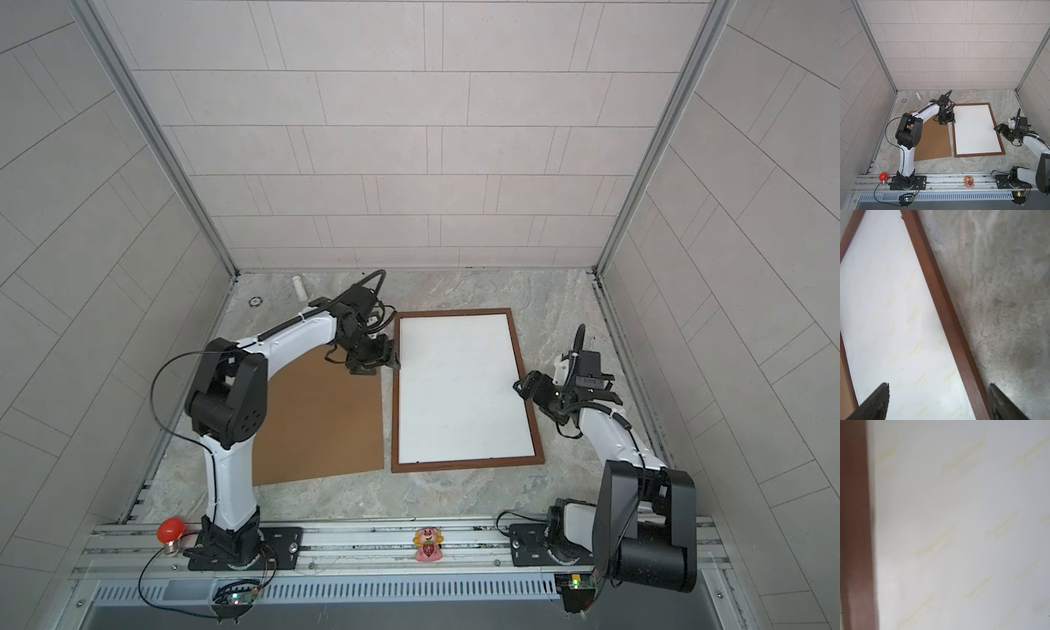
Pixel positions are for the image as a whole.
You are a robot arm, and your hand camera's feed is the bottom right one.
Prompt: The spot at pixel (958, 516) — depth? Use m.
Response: 0.162m from the camera.

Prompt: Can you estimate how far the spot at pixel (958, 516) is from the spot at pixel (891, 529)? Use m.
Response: 0.048m

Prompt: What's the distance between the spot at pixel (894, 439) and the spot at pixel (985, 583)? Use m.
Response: About 0.128m.

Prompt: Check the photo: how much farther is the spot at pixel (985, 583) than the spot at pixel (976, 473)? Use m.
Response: My estimate is 0.039m.

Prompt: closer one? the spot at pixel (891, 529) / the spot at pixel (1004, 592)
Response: It looks like the spot at pixel (891, 529) is nearer.

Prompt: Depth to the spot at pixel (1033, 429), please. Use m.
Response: Looks like 0.187m.

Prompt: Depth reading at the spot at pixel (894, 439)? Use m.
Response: Estimated at 0.120m.

